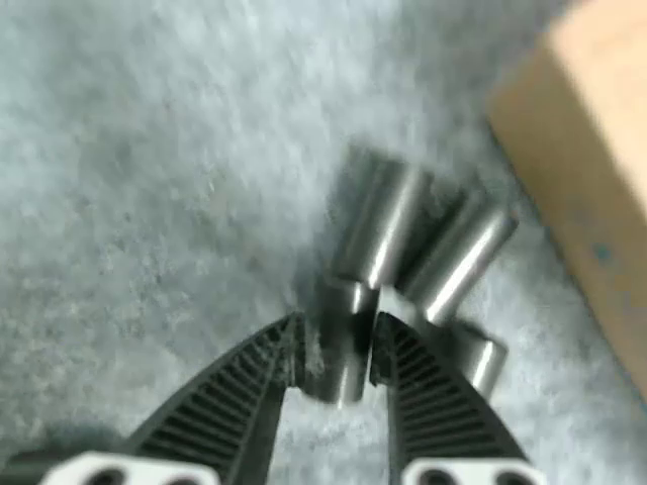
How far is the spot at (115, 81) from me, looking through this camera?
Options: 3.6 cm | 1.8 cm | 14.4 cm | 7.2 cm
14.4 cm
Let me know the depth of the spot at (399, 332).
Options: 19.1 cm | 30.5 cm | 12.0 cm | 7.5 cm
12.0 cm
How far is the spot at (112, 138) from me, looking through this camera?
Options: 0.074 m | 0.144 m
0.144 m
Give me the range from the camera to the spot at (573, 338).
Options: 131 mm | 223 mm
131 mm
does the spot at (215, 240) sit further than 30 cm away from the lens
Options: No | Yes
No
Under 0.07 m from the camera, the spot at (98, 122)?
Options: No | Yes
No
